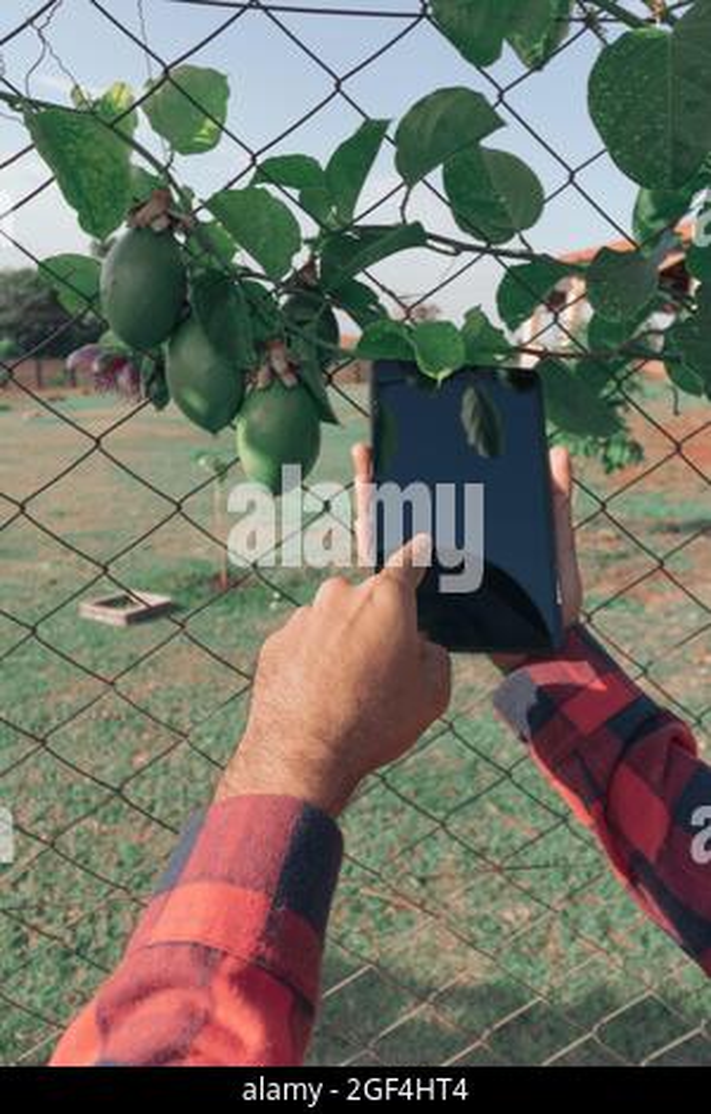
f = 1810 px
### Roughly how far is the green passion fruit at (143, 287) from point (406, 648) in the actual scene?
Roughly 28.3cm.

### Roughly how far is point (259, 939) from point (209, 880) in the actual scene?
Roughly 4.3cm.

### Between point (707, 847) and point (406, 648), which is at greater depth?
Point (707, 847).

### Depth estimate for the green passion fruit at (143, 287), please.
Roughly 108.9cm.

